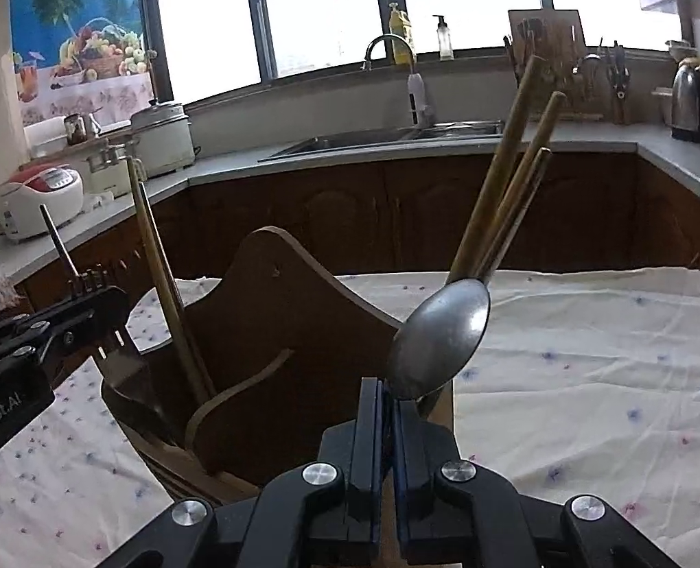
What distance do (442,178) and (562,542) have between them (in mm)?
1126

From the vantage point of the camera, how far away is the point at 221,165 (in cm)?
148.3

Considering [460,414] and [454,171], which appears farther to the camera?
[454,171]

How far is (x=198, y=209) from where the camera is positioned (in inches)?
55.57

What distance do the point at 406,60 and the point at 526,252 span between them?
2.922 feet

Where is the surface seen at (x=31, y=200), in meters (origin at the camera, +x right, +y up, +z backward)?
(-0.972, 0.246, -0.997)

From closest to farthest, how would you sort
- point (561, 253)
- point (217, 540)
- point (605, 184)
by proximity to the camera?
1. point (217, 540)
2. point (605, 184)
3. point (561, 253)

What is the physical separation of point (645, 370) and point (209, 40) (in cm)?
228.1

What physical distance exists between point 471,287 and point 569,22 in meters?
1.530

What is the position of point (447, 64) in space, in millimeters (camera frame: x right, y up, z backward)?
(368, 852, -1452)

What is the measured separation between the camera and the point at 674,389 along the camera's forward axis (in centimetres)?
25.3

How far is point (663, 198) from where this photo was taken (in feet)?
2.410

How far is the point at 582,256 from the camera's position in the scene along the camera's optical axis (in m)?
1.079

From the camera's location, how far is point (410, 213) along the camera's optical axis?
1186 mm

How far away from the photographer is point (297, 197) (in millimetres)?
1272

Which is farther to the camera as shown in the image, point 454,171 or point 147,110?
point 147,110

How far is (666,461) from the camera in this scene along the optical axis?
203mm

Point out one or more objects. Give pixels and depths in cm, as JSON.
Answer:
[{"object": "spoon", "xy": [440, 340], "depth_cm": 10.2}, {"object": "wooden holder", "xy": [295, 359], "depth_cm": 17.7}]
